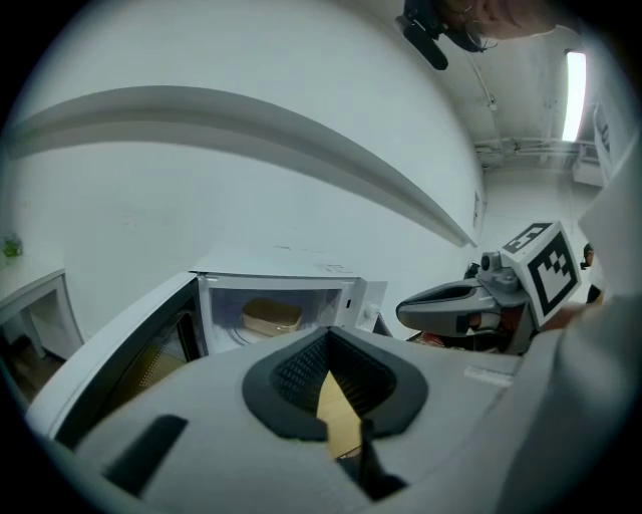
Need the farther of the spot at pixel (257, 267) and the spot at pixel (246, 159) from the camera. -> the spot at pixel (246, 159)
Say the depth of the spot at pixel (197, 211). Answer in centimeters. -> 46.8 cm
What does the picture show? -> A wide-angle view from a gripper shows an open white microwave with a tan container inside, next to a white wall.
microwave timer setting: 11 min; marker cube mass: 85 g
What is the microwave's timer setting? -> The microwave's timer is set to 11 min.
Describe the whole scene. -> A fisheye camera on a gripper looks toward an open white microwave holding a tan container, against a plain white wall. On the right is another gripper-like device with a white cube bearing black and white markers. Part of a person's head is visible at the top, near a bright ceiling light.
distance from camera to the tan lidded container located at (270, 318)? Answer in centimeters. -> 37.7 cm
